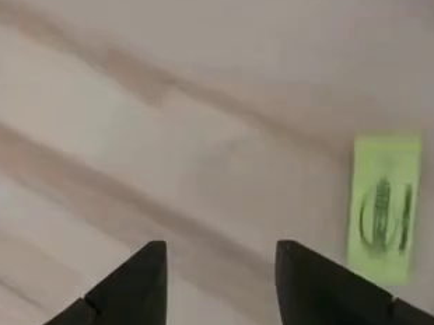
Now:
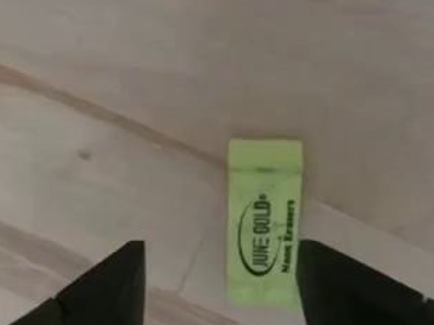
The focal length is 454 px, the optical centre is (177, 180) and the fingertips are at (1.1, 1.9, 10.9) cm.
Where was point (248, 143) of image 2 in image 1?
[373, 139]
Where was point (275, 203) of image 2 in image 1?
[395, 185]
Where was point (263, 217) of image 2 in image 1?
[384, 198]
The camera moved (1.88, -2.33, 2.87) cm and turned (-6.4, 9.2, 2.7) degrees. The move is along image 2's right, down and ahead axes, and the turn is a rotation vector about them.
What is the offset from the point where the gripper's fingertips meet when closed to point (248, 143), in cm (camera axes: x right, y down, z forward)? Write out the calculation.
Match in image 1: (373, 139)
Lens distortion: small
Corrected for the turn = (373, 139) rotated by (6.4, -9.2, -2.7) degrees = (291, 83)
Shift in y = 83 − 143 = -60 px
Pixels from centre = 83 − 180 = -97 px
Depth = (focal length × move down − pixels from centre × move ahead) ÷ shift = (454 × (-2.33) − (-97) × 2.87) ÷ (-60) = (-1057.82 − (-278.39)) ÷ (-60) = -779.43 ÷ (-60) = 13.0 cm
Right of the camera = (x − centre x) × depth ÷ focal length = (248 − 177) × 13.0 ÷ 454 = 2.0 cm
Down from the camera = (y − centre y) × depth ÷ focal length = (143 − 180) × 13.0 ÷ 454 = -1.1 cm
Offset = (right, down, depth) − fingertips = (2.0, -1.1, 13.0) − (1.1, 1.9, 10.9) = (0.9, -3.0, 2.1) cm
Between the fingers? no
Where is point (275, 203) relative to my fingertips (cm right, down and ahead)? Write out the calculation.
Match in image 1: (395, 185)
Lens distortion: small
Corrected for the turn = (395, 185) rotated by (6.4, -9.2, -2.7) degrees = (311, 127)
Shift in y = 127 − 203 = -76 px
Pixels from centre = 127 − 180 = -53 px
Depth = (focal length × move down − pixels from centre × move ahead) ÷ shift = (454 × (-2.33) − (-53) × 2.87) ÷ (-76) = (-1057.82 − (-152.11)) ÷ (-76) = -905.71 ÷ (-76) = 11.9 cm
Right of the camera = (x − centre x) × depth ÷ focal length = (275 − 177) × 11.9 ÷ 454 = 2.6 cm
Down from the camera = (y − centre y) × depth ÷ focal length = (203 − 180) × 11.9 ÷ 454 = 0.6 cm
Offset = (right, down, depth) − fingertips = (2.6, 0.6, 11.9) − (1.1, 1.9, 10.9) = (1.5, -1.3, 1.0) cm
Between the fingers? maybe
